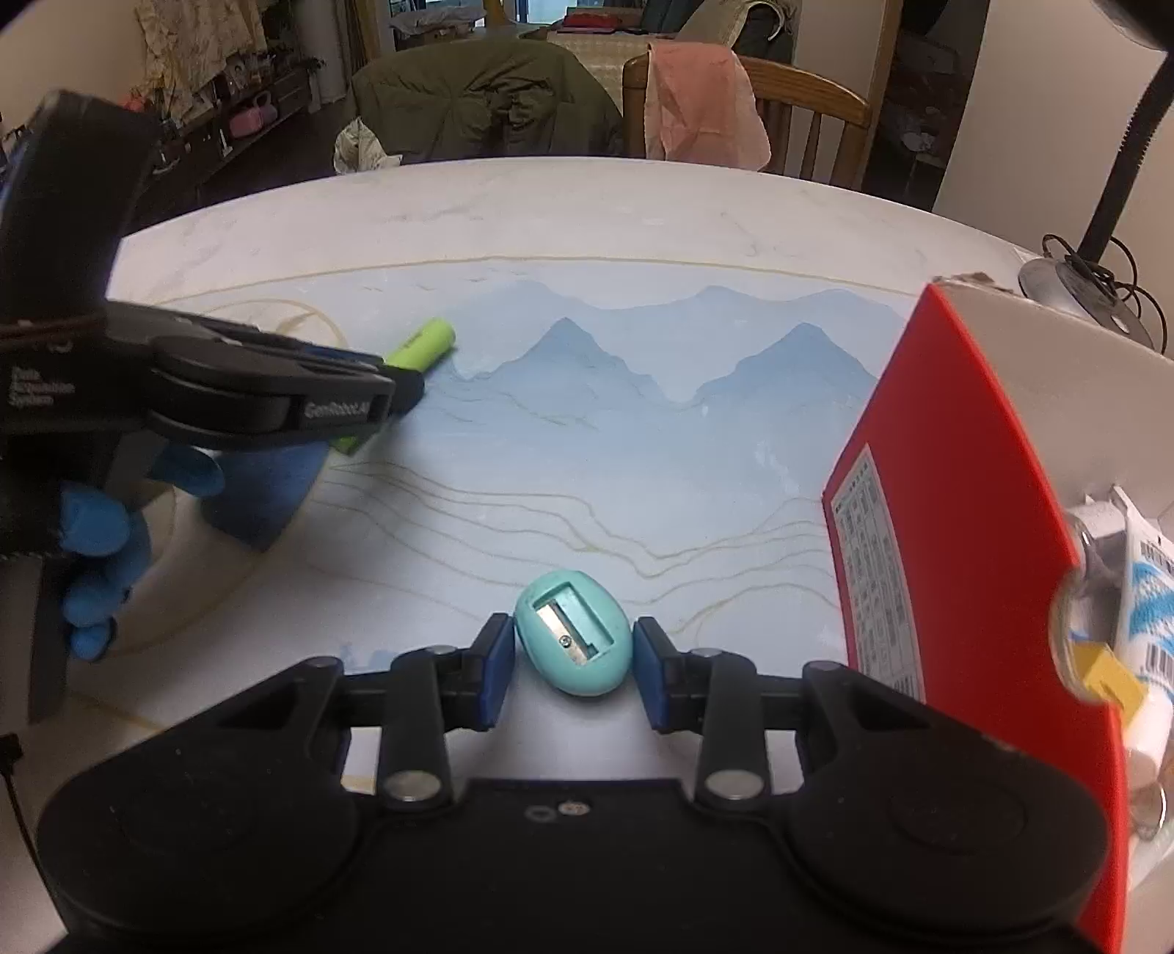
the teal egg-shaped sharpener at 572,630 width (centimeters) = 3
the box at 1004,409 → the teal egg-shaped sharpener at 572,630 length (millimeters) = 124
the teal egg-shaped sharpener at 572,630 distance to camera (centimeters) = 14
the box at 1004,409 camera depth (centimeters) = 10
